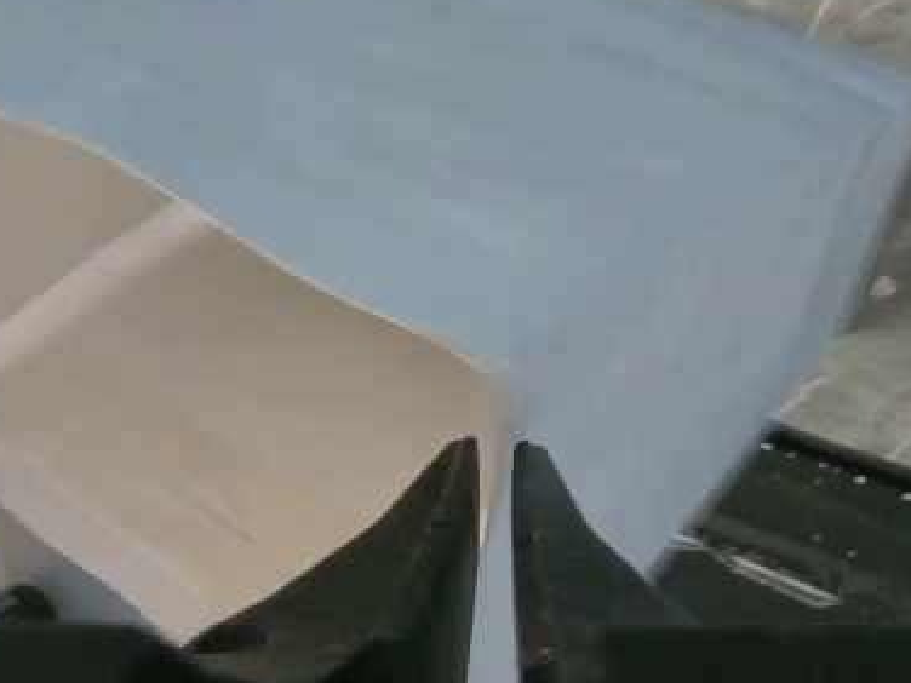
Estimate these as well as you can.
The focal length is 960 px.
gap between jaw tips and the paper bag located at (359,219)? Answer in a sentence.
That's about 4.9 cm.
